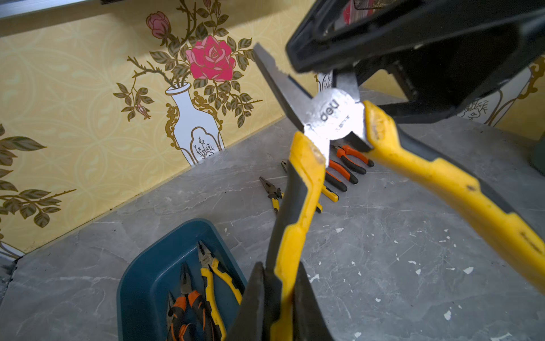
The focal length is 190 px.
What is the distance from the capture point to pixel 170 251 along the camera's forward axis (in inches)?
14.13

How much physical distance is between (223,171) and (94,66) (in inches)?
13.46

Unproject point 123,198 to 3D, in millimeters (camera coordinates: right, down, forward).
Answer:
(-431, 89, 540)

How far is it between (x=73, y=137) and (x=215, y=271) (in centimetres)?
42.3

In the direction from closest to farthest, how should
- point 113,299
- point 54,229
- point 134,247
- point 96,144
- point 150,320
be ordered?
1. point 150,320
2. point 113,299
3. point 134,247
4. point 96,144
5. point 54,229

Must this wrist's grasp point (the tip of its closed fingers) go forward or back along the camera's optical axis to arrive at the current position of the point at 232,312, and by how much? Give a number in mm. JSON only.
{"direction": "forward", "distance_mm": 208}

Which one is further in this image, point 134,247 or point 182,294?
point 134,247

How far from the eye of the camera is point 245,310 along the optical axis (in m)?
0.065

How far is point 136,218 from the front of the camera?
1.563 ft

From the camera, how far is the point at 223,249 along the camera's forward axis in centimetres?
31.9

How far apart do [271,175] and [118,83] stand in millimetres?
399

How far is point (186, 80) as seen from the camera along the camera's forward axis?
1.637 ft

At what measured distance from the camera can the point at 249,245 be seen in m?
0.377

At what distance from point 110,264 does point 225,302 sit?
0.912 ft

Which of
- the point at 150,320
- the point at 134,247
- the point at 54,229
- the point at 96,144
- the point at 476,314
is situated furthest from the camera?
the point at 54,229

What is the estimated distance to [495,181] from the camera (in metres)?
0.378

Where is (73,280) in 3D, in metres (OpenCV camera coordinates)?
(-0.410, 0.222, 0.389)

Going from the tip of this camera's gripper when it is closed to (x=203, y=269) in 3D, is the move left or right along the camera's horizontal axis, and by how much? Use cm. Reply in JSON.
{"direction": "left", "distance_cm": 12.6}

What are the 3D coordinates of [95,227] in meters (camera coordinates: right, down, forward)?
(-0.451, 0.147, 0.478)

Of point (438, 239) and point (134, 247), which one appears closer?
point (438, 239)

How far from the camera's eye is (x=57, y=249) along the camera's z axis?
45.1cm

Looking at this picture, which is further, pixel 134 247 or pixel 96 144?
pixel 96 144

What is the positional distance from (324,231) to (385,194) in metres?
0.155

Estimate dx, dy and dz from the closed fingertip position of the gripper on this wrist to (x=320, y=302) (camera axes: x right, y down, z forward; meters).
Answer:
(0.071, 0.148, 0.198)

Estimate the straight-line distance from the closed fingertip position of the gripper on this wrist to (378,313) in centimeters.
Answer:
27.5

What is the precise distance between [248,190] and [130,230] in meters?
0.293

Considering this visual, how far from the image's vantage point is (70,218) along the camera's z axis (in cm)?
49.4
